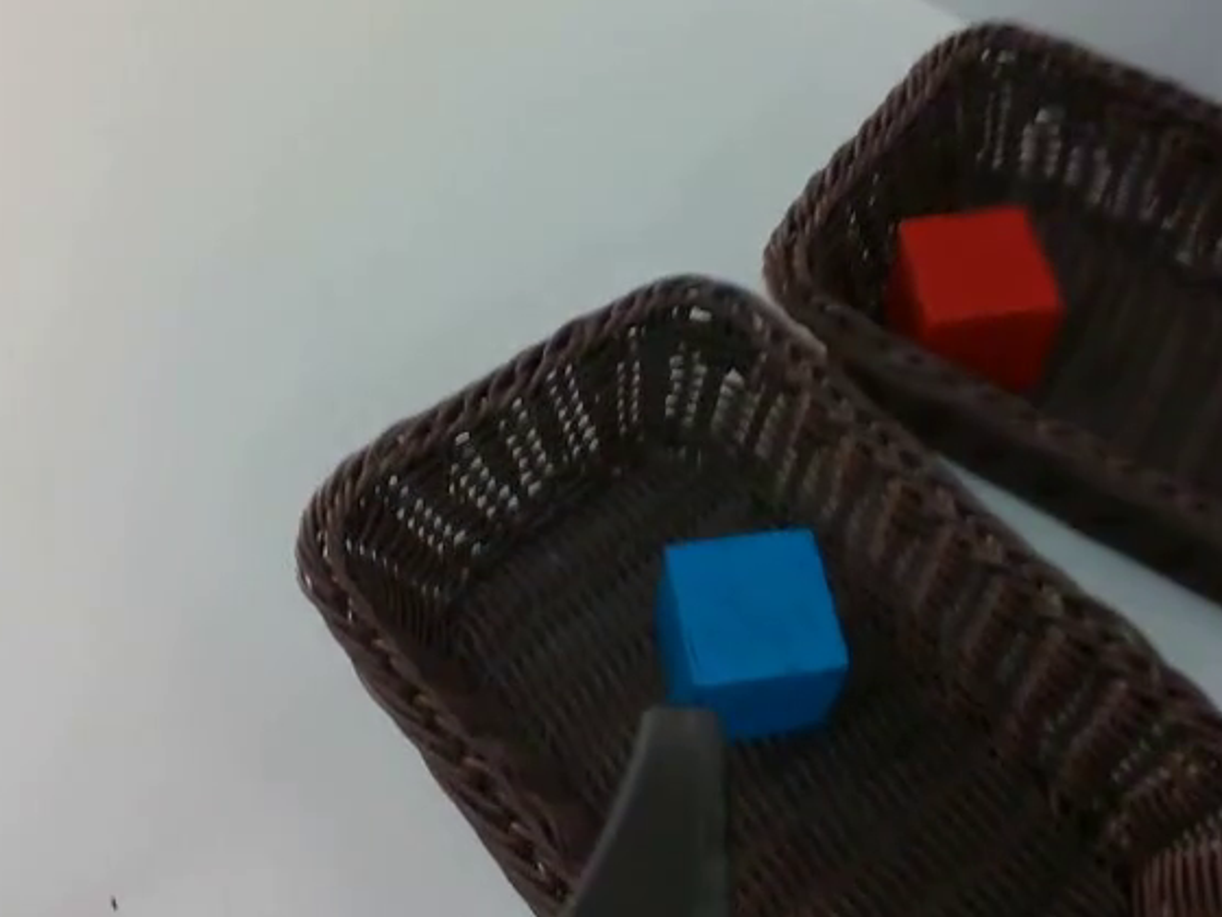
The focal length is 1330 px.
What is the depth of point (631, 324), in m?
0.482
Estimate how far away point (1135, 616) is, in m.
0.487
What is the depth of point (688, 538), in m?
0.486
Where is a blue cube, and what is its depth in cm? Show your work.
Location: (751, 642)
Opposite edges: (737, 537), (765, 734)
Size in the image = √((765 - 737)² + (734 - 537)²) = 199 px
Actual size ≈ 6.6 cm
Depth = focal length × actual size / size in the image = 1330 × 6.6 / 199 = 44.1 cm
